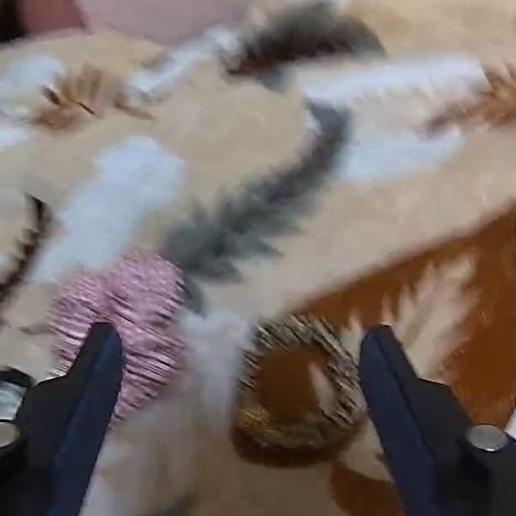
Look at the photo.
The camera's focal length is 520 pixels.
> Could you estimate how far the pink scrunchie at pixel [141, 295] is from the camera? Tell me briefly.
Maybe 24.7 cm.
